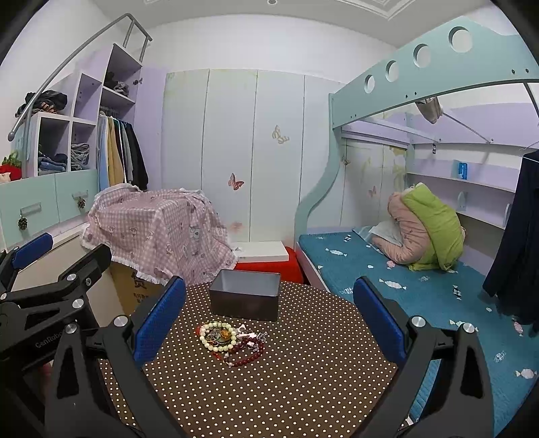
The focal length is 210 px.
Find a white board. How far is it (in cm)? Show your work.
Position in the image: (278, 142)
Edges: (252, 157), (300, 160)
Size in the image = sqrt((300 - 252)**2 + (160 - 157)**2) = 48 px
Physical size ~ 38.7 cm
Depth = focal length * physical size / size in the image = 210 * 38.7 / 48 = 169.3 cm
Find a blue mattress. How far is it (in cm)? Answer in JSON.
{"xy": [427, 294], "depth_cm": 82.1}
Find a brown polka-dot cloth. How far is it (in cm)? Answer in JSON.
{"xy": [320, 374], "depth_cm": 25.9}
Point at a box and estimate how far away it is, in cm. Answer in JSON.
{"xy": [238, 294], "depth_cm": 38.8}
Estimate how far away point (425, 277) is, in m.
0.983
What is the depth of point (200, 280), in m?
1.247
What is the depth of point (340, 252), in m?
1.421
